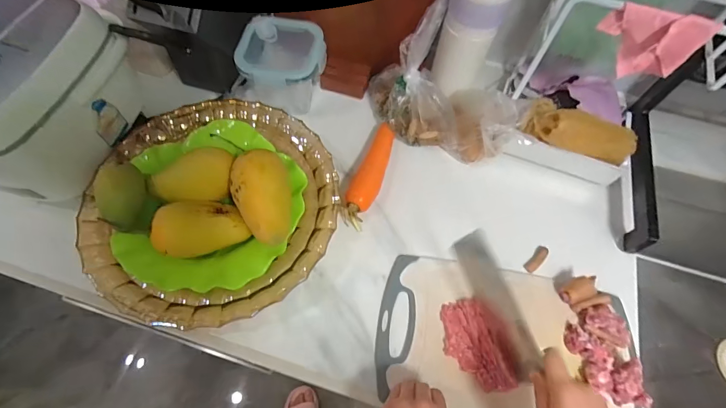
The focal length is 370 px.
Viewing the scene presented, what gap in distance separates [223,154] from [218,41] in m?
0.20

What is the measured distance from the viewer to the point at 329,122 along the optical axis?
67.8 cm

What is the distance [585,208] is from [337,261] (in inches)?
17.00

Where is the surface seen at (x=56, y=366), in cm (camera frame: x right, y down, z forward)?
(-105.9, 55.9, 128.1)

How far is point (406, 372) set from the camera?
48.9 centimetres

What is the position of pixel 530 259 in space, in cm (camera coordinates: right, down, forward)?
(25.7, 8.5, 57.5)

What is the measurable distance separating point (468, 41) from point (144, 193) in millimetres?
517

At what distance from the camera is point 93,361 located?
124.6 centimetres

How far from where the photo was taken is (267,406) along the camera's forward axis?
49.11 inches

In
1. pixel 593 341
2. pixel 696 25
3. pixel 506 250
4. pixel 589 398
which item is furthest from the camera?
pixel 506 250

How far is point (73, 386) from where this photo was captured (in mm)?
1266

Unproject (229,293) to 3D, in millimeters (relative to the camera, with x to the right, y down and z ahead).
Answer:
(-183, 122, 509)

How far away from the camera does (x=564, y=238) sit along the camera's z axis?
0.61 m

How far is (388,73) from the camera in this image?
2.090 feet

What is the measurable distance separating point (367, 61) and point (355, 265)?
0.35 metres

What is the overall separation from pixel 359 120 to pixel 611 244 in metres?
0.46

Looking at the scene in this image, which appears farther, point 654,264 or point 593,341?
point 654,264

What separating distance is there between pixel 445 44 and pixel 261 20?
30.8 cm

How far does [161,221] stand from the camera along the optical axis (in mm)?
468

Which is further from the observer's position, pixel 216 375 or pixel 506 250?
pixel 216 375

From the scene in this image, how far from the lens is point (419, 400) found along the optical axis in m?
0.40

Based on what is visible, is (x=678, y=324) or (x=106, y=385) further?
(x=106, y=385)

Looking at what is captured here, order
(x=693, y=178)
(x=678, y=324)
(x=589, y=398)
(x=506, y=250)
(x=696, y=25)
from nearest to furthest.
(x=589, y=398), (x=696, y=25), (x=506, y=250), (x=693, y=178), (x=678, y=324)
